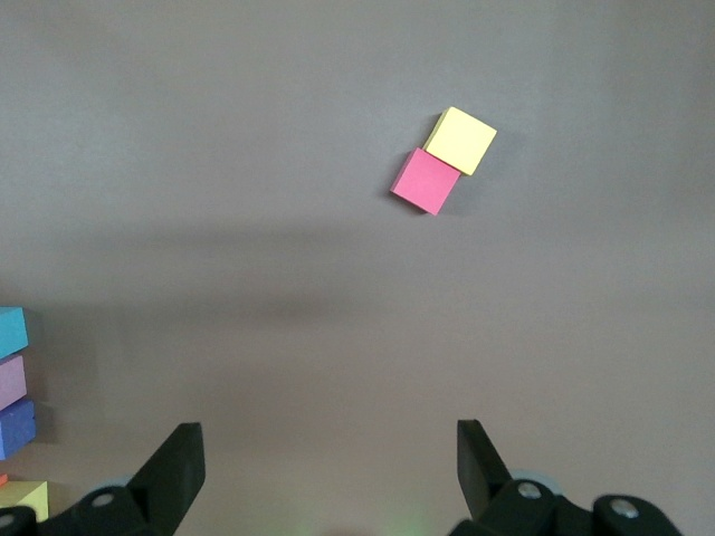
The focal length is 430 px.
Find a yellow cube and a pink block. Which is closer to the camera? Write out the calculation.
Yellow cube: pixel (34, 497), depth ≈ 64.9 cm
Pink block: pixel (426, 181), depth ≈ 51.4 cm
Compare the depths: 51.4 < 64.9
Closer to the camera: pink block
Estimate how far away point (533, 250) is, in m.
0.586
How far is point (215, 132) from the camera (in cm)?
56.0
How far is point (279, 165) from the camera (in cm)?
56.8
